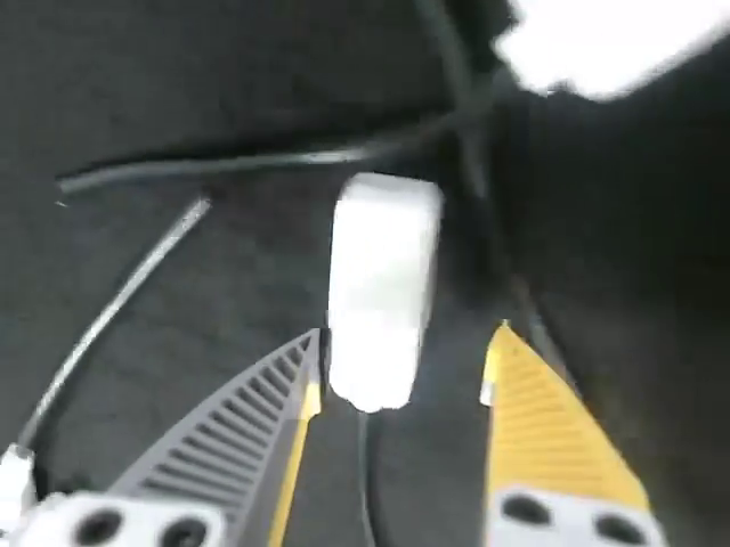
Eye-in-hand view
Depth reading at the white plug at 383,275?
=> 12.0 cm
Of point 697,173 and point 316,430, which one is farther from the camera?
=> point 316,430
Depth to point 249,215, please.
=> 15.1 cm
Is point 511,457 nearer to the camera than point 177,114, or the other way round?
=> point 511,457
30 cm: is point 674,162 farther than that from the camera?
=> no
